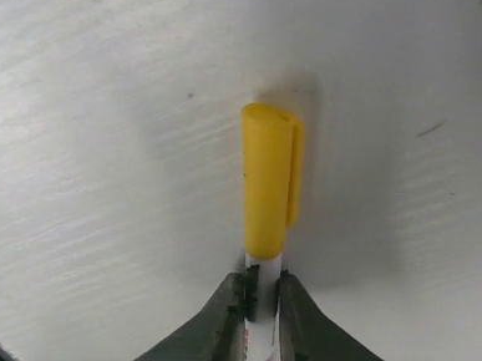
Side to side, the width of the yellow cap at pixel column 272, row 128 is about 0.6in.
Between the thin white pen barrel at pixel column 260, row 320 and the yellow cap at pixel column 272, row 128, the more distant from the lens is the thin white pen barrel.
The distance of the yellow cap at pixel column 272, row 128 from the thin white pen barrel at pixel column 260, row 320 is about 2.6in.
